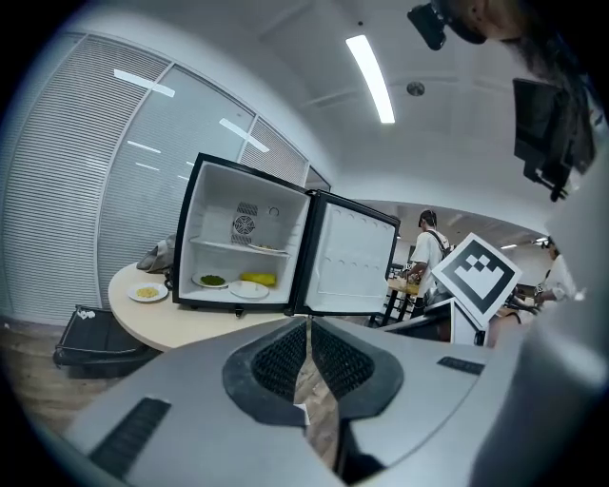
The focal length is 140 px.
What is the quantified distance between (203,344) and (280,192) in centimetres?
51.2

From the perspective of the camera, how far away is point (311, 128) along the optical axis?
2013mm

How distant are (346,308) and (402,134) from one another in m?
3.258

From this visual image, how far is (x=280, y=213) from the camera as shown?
66.8 centimetres

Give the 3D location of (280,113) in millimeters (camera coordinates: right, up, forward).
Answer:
(-342, 1773, 1530)

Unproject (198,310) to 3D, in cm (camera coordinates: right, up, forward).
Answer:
(-34.6, -21.4, 37.8)

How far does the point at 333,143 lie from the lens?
252.7 cm

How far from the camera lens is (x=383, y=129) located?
2.195m

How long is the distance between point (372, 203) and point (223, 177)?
270.7 centimetres

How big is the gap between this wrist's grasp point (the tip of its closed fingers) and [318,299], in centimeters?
39.3

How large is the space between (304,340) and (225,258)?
591 millimetres

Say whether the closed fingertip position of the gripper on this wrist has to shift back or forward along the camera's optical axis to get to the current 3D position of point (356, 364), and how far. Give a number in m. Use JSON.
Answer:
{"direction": "back", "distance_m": 0.050}

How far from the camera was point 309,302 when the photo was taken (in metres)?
0.468

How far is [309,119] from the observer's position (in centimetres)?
193.1

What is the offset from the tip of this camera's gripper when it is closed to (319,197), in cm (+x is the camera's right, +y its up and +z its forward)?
(3.9, 21.5, 36.5)

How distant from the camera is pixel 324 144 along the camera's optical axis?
92.51 inches

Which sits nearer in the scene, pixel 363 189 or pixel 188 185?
pixel 188 185

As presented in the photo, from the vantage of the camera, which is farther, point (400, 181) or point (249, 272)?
point (400, 181)

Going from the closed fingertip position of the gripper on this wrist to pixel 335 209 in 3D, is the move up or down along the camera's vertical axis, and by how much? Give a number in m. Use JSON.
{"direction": "up", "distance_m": 0.178}

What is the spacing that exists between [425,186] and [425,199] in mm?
221

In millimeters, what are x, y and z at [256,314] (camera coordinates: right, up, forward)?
(-174, -248, 466)

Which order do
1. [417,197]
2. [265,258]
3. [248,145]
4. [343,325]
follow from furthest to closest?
[417,197] > [248,145] > [265,258] > [343,325]

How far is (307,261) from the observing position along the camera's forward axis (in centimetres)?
48.1

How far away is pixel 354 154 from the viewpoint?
2676 mm

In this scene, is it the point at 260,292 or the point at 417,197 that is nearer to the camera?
the point at 260,292

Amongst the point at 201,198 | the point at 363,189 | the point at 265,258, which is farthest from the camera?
the point at 363,189

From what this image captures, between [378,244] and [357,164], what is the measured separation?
2784 mm
